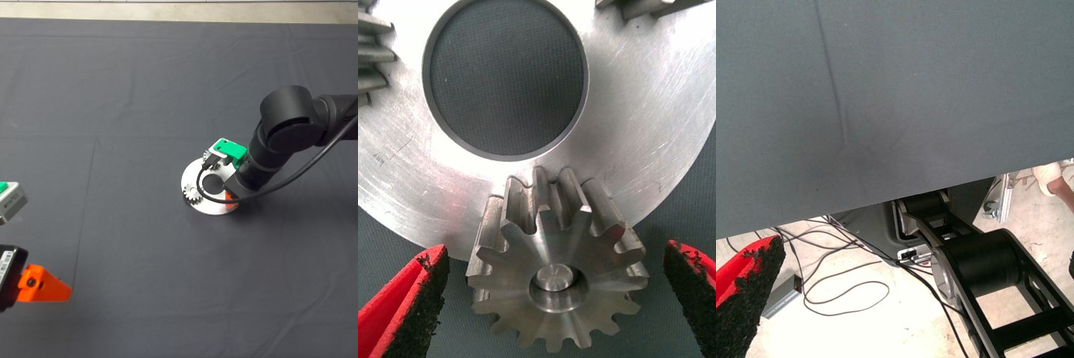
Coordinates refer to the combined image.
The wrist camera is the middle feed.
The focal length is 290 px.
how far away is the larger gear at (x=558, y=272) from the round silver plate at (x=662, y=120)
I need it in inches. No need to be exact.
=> My estimate is 2 inches.
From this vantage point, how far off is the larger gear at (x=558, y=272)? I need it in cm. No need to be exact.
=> That's 8 centimetres.
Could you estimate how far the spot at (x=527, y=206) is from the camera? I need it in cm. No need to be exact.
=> Around 9 centimetres.
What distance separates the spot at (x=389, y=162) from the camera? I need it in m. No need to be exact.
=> Approximately 0.09 metres.
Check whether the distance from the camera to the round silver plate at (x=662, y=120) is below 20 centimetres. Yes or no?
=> yes
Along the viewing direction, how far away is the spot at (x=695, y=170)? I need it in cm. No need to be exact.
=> Around 11 centimetres.
